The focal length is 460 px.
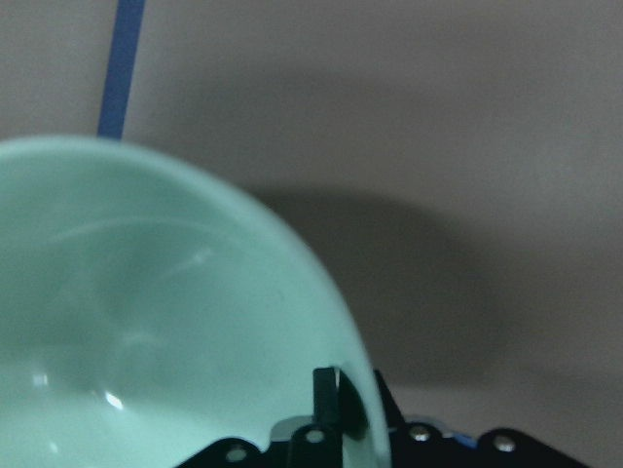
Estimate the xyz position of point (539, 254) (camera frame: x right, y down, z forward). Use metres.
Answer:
(0.083, 0.008, 0.172)

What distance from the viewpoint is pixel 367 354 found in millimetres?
189

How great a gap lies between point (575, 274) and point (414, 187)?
0.070 m

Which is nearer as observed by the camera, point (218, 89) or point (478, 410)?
point (218, 89)

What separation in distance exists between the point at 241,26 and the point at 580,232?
145 mm

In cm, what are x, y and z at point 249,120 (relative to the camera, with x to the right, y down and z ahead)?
(-2.6, -4.2, 17.2)

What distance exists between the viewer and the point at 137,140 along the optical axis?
0.591 feet

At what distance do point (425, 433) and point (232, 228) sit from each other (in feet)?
0.346

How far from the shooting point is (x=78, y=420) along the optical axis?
181mm

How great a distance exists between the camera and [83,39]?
0.555ft

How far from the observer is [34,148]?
163 mm

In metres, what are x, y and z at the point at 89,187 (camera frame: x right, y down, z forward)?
(-0.085, -0.017, 0.168)

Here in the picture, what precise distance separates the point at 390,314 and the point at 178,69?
12.5 cm

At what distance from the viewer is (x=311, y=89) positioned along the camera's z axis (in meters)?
0.166

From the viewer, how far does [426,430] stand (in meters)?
0.112

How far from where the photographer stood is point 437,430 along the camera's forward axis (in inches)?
4.41

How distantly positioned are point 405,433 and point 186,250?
4.42 inches

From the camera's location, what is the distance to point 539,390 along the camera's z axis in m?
0.185

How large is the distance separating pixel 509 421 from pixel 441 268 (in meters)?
0.073

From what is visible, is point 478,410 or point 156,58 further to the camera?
point 478,410
